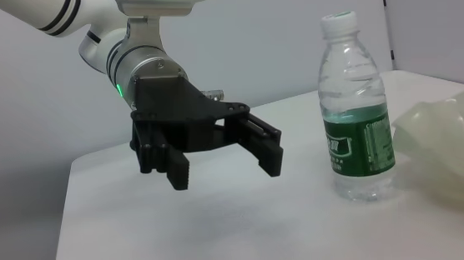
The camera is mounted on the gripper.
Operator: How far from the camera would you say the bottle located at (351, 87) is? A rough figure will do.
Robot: 46 cm
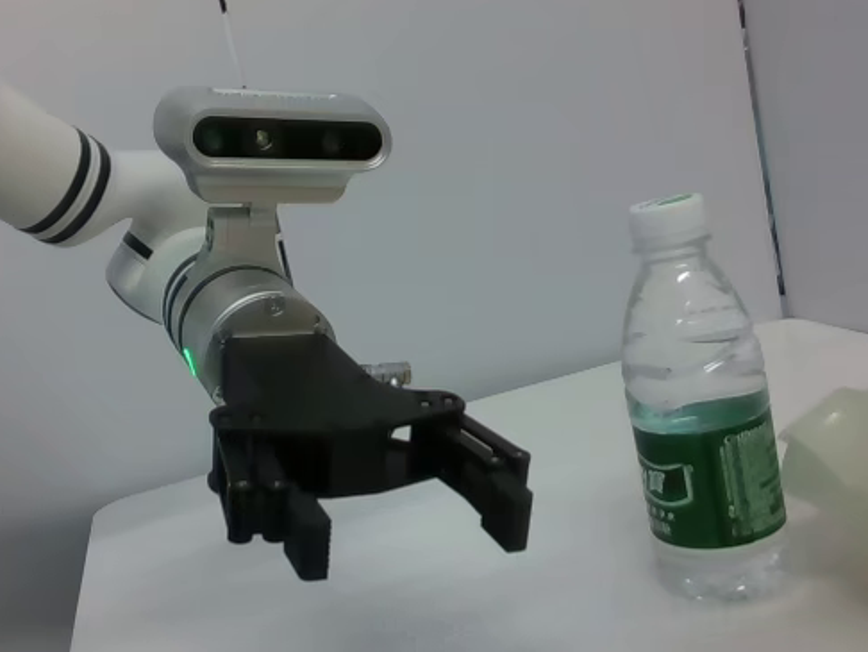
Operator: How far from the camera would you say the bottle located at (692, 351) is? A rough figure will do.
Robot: 46 cm
